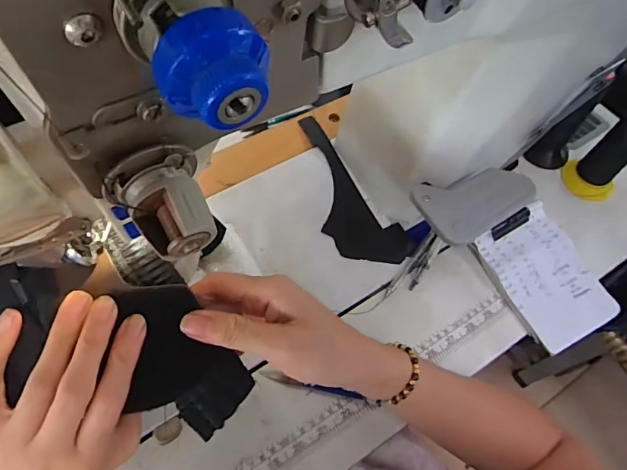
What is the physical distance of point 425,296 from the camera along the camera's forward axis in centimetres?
45.9

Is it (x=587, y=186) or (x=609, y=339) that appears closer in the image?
(x=587, y=186)

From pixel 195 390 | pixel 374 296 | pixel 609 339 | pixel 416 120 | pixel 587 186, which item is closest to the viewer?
pixel 195 390

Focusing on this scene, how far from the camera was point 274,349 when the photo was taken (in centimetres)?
24.3

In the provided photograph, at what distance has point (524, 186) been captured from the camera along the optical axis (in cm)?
41.6

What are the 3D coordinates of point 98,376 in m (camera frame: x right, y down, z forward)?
(-0.112, 0.073, 0.230)

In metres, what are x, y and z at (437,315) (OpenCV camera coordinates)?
(0.130, 0.085, 0.454)

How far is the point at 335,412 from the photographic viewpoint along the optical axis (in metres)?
0.402

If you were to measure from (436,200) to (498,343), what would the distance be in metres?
0.175

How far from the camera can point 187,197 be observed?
127 mm

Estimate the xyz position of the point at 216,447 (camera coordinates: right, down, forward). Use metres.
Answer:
(-0.085, 0.188, 0.388)

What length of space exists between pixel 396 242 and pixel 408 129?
0.148m

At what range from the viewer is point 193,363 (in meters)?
0.263

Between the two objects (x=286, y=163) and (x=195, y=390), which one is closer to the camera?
(x=195, y=390)

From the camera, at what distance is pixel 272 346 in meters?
0.244

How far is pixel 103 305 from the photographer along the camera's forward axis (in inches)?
9.41

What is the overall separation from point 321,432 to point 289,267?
162 millimetres

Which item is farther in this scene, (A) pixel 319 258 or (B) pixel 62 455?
(A) pixel 319 258

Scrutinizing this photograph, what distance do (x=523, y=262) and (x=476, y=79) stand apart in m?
0.258

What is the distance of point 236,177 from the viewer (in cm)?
48.6

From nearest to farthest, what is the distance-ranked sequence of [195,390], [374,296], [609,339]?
[195,390] < [374,296] < [609,339]

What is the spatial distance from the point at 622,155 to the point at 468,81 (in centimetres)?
32.1

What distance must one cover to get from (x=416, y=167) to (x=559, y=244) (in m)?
0.213
